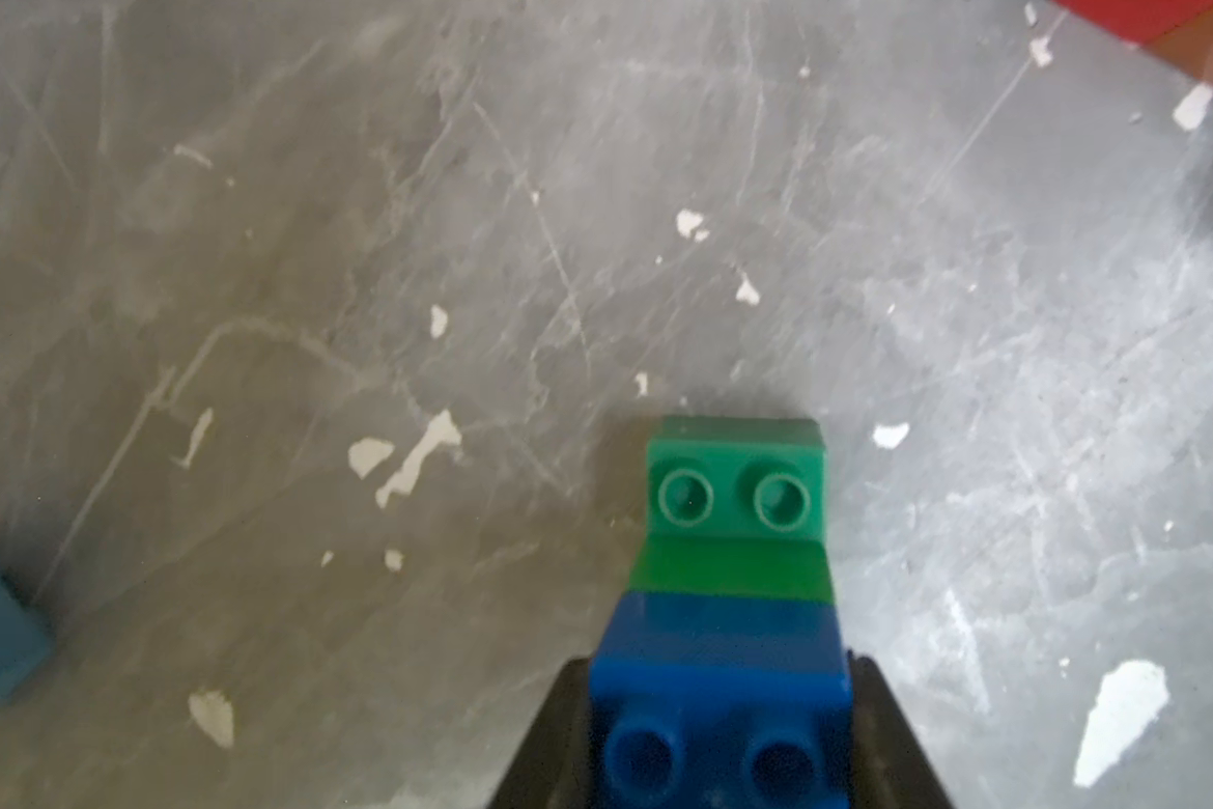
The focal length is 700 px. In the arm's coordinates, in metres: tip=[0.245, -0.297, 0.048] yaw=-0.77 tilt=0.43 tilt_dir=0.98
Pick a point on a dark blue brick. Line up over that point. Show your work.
Dark blue brick: at (717, 780)
Spot straight below the gripper: (700, 700)
Gap right in the picture ≈ 0.003 m
Gap up in the picture ≈ 0.000 m
Picture right, in the arm's axes = (cos(yaw), sin(yaw)) = (cos(-0.77), sin(-0.77)) = (0.718, -0.696)
Picture up, in the arm's axes = (-sin(yaw), cos(yaw)) = (0.696, 0.718)
Move = gap right * picture right + gap up * picture up = 0.003 * (0.718, -0.696) + 0.000 * (0.696, 0.718) = (0.002, -0.002) m
Goal = tip + move = (0.245, -0.297) + (0.002, -0.002) = (0.247, -0.299) m
Length of the move = sqrt(0.002^2 + (-0.002)^2) = 0.003 m
Lined up before moving (within 0.02 m)? 0.003 < 0.02, so yes
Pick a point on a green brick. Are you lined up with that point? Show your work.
Green brick: at (735, 500)
Spot straight below the gripper: (700, 700)
Gap right in the picture ≈ 0.004 m
Gap up in the picture ≈ 0.019 m
Picture right, in the arm's axes = (cos(yaw), sin(yaw)) = (cos(-0.77), sin(-0.77)) = (0.718, -0.696)
Picture up, in the arm's axes = (-sin(yaw), cos(yaw)) = (0.696, 0.718)
Move = gap right * picture right + gap up * picture up = 0.004 * (0.718, -0.696) + 0.019 * (0.696, 0.718) = (0.016, 0.011) m
Goal = tip + move = (0.245, -0.297) + (0.016, 0.011) = (0.261, -0.286) m
Length of the move = sqrt(0.016^2 + 0.011^2) = 0.019 m
Lined up (within 0.02 m)? 0.019 < 0.02, so yes
